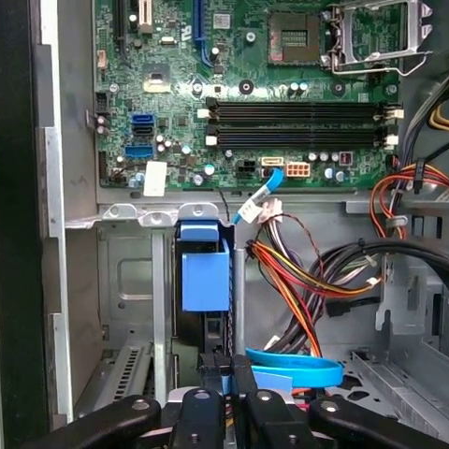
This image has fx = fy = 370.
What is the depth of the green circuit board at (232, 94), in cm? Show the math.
Actual size ≈ 24.0 cm
Edge pixels: (96, 94), (398, 94)
Size in pixels = 398 - 96 = 302 px
Distance from the camera = focal length × actual size / size in pixels = 370 × 24.0 / 302 = 29.4 cm
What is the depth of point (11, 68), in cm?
13.9
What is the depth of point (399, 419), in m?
0.234
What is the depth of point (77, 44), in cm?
25.2
